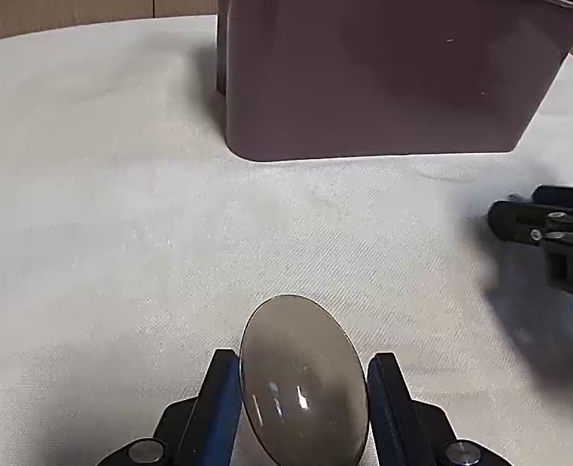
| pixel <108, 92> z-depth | 0.258 m |
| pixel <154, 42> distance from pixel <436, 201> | 0.222 m |
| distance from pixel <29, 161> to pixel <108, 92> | 0.070 m |
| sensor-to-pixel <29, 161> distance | 0.213 m |
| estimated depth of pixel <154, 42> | 0.303 m |
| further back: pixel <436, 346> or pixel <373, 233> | pixel <373, 233> |
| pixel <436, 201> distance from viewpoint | 0.222 m |
